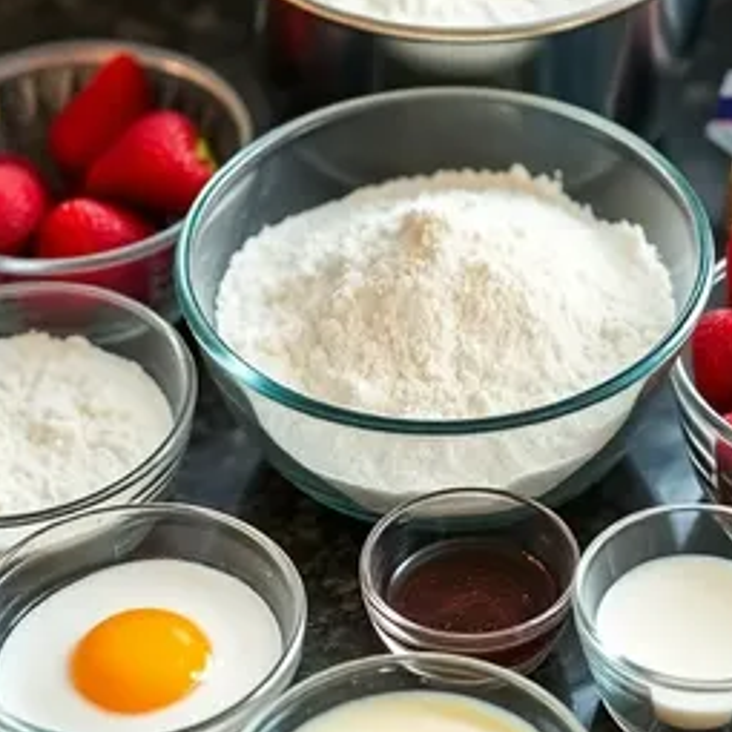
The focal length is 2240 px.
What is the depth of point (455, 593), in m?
1.01
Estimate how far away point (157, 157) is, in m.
1.18
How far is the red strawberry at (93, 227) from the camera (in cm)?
115.4
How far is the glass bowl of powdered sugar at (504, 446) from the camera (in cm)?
105.3
